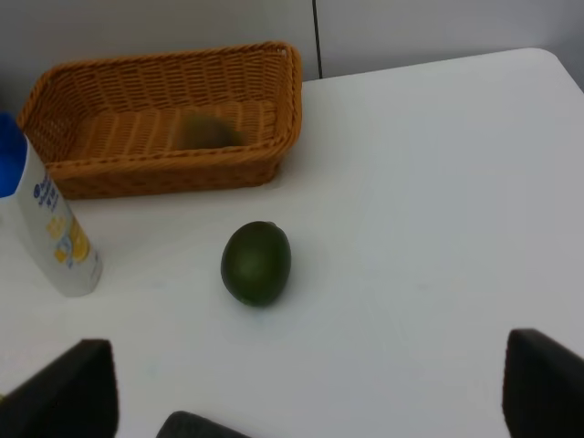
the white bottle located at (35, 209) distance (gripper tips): 34 cm.
